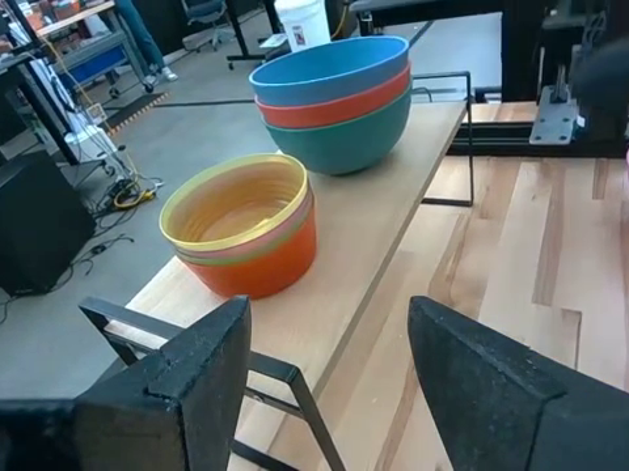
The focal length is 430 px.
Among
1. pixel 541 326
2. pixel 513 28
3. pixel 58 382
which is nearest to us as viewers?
pixel 541 326

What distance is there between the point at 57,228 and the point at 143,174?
0.922 m

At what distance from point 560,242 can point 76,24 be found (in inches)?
206.05

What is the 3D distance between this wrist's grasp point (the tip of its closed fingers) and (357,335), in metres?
0.364

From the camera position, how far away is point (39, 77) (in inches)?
119.78

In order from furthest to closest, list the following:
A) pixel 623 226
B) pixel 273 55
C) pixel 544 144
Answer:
1. pixel 273 55
2. pixel 544 144
3. pixel 623 226

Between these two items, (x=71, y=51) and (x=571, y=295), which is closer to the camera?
(x=571, y=295)

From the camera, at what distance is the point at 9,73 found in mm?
2931

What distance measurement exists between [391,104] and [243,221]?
16.6 cm

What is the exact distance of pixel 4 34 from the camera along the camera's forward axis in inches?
117.54

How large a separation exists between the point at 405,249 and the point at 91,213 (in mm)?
2581

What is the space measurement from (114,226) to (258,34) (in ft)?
11.012

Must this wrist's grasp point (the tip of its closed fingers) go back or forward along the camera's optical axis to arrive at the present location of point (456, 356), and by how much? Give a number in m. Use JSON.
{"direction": "back", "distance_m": 0.028}

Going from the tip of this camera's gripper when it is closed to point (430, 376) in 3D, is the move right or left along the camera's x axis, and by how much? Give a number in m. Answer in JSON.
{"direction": "right", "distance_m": 0.021}

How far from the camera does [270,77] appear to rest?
424mm

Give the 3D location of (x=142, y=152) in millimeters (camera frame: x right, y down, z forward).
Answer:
(-1453, -700, 3501)

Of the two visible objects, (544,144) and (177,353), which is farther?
(544,144)

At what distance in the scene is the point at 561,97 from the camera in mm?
700

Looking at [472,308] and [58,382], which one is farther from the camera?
[58,382]

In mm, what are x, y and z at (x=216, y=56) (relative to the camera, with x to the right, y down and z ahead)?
(-1248, -2279, 5355)

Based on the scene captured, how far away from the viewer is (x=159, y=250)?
2281mm

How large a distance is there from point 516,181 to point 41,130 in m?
4.079

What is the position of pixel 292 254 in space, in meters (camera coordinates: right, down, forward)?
(-0.016, 0.014, 0.310)

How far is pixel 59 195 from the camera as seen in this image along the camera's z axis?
7.821ft

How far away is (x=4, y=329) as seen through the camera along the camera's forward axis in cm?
207.7

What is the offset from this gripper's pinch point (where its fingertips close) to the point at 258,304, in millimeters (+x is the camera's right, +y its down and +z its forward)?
(-47, 32, 211)

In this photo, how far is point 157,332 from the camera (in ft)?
0.907
